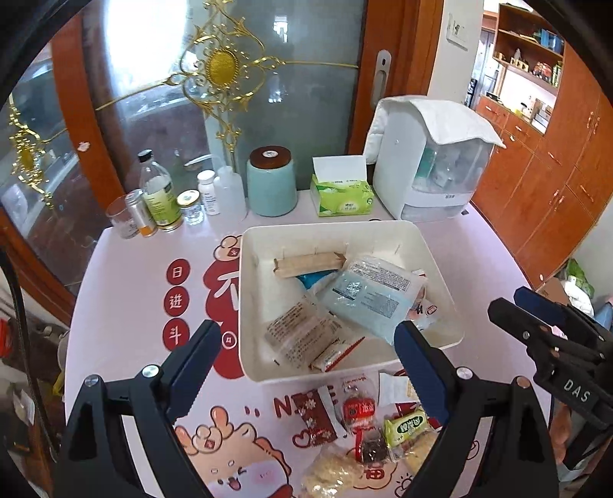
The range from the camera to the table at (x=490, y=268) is 46.4 cm.
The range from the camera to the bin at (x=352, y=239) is 42.9 cm.
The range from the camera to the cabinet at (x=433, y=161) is 40.1 cm.
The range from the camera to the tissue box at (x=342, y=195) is 49.6 cm.
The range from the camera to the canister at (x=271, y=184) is 45.8 cm.
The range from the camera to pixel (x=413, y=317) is 33.7 cm.
